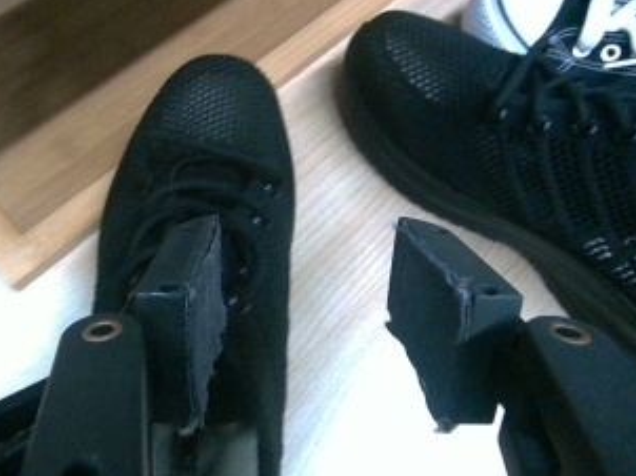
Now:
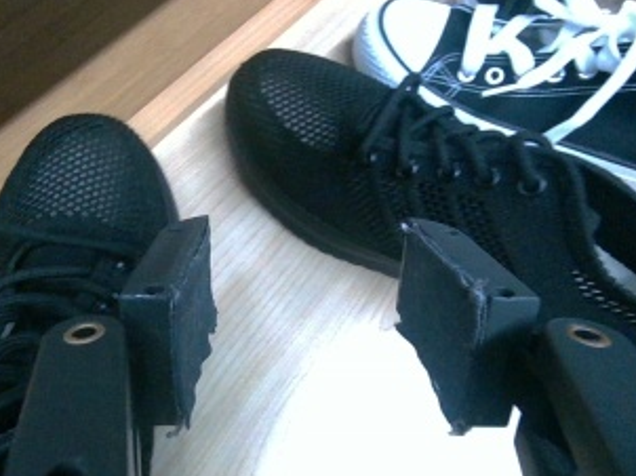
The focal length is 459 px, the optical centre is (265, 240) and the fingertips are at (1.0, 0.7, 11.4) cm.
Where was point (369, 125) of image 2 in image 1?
[500, 83]
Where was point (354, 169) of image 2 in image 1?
[480, 125]
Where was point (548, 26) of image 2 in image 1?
out of view
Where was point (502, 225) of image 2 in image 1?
out of view
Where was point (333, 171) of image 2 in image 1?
[456, 127]
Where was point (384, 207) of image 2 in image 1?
[508, 163]
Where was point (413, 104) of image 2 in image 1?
[542, 67]
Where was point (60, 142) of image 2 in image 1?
[196, 79]
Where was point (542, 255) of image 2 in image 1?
out of view
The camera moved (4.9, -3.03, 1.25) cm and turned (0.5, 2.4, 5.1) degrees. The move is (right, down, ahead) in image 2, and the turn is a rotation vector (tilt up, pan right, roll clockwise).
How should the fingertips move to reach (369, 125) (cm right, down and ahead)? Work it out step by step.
In image 1: (500, 83)
Lens distortion: small
Without the rotation = (500, 83) rotated by (-0.5, -2.4, -5.1) degrees = (461, 72)
Disparity in x = 461 − 369 = 92 px
Pixels from centre = 461 − 265 = 196 px
Depth = (focal length × move right − pixels from centre × move ahead) / disparity = (459 × 4.9 − 196 × 1.25) / 92 = (2249.1 − 245) / 92 = 2004.1 / 92 = 21.8 cm
Right of the camera = (x − centre x) × depth / focal length = (369 − 265) × 21.8 / 459 = 4.9 cm
Down from the camera = (y − centre y) × depth / focal length = (125 − 240) × 21.8 / 459 = -5.5 cm
Offset = (right, down, depth) − fingertips = (4.9, -5.5, 21.8) − (1.0, 0.7, 11.4) = (3.9, -6.2, 10.4) cm
Is that point where the fingertips would close? no
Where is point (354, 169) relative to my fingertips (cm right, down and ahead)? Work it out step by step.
In image 1: (480, 125)
Lens distortion: small
Without the rotation = (480, 125) rotated by (-0.5, -2.4, -5.1) degrees = (446, 114)
Disparity in x = 446 − 354 = 92 px
Pixels from centre = 446 − 265 = 181 px
Depth = (focal length × move right − pixels from centre × move ahead) / disparity = (459 × 4.9 − 181 × 1.25) / 92 = (2249.1 − 226.25) / 92 = 2022.85 / 92 = 22.0 cm
Right of the camera = (x − centre x) × depth / focal length = (354 − 265) × 22.0 / 459 = 4.3 cm
Down from the camera = (y − centre y) × depth / focal length = (169 − 240) × 22.0 / 459 = -3.4 cm
Offset = (right, down, depth) − fingertips = (4.3, -3.4, 22.0) − (1.0, 0.7, 11.4) = (3.3, -4.1, 10.6) cm
Is that point where the fingertips would close? no
